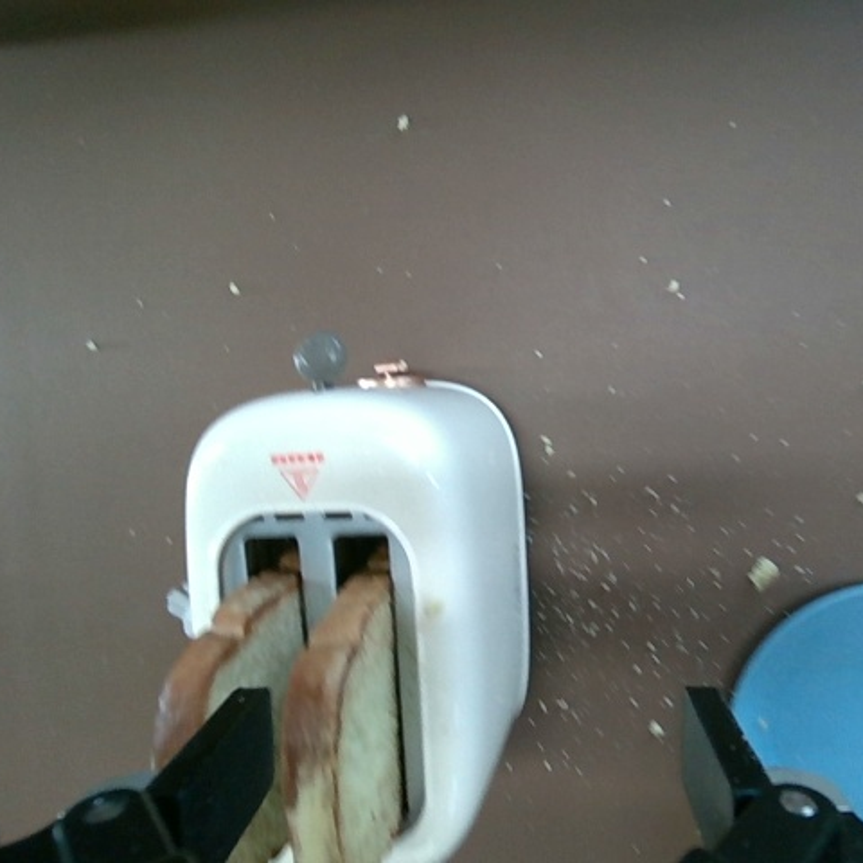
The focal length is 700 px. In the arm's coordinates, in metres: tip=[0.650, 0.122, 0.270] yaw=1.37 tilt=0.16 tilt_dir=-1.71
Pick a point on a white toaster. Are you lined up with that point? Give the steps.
White toaster: pixel (455, 524)
Spot straight below the gripper: (578, 492)
Error right in the picture ≈ -0.039 m
Error up in the picture ≈ 0.013 m (measured parallel to the ground, though from here the point appears below the landing spot)
Picture right, in the arm's axes = (cos(yaw), sin(yaw)) = (cos(1.37), sin(1.37)) = (0.199, 0.980)
Picture up, in the arm's axes = (-sin(yaw), cos(yaw)) = (-0.980, 0.199)
Move = error right × picture right + error up × picture up = -0.039 × (0.199, 0.980) + 0.013 × (-0.980, 0.199) = (-0.021, -0.036) m
Goal = tip + move = (0.650, 0.122) + (-0.021, -0.036) = (0.629, 0.086) m
Length of the move = √((-0.021)² + (-0.036)²) = 0.042 m
Lined up (within 0.02 m)? 0.042 ≥ 0.02, so no
